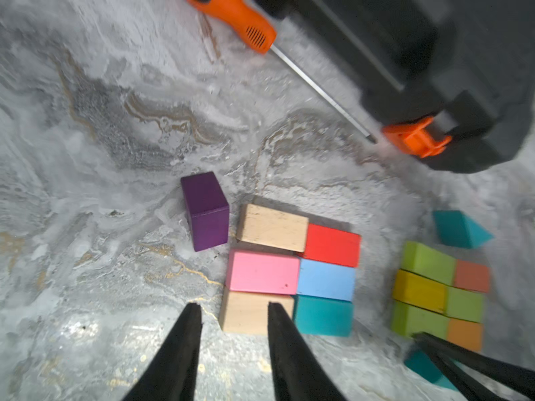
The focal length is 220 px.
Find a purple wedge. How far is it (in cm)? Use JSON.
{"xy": [206, 212], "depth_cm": 15.8}
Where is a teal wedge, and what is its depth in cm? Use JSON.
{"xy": [460, 228], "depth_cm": 24.4}
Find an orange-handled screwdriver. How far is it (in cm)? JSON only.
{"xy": [238, 24], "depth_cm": 19.2}
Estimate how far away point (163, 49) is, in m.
0.188
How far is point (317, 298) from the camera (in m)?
0.200
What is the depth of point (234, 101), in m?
0.203
